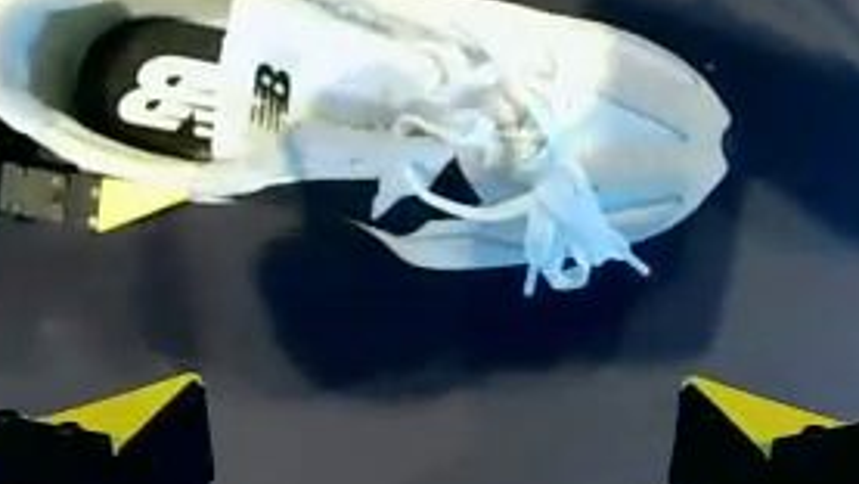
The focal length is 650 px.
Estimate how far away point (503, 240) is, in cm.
23.7
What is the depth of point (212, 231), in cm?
27.8
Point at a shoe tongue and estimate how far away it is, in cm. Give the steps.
Position in the image: (314, 79)
Edge pixels: (220, 71), (404, 102)
Apparent span = √((404 - 220)² + (102 - 71)²) = 187 px
Real span ≈ 5.6 cm
Distance = focal length × real span / apparent span = 650 × 5.6 / 187 = 19.5 cm
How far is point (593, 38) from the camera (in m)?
0.225
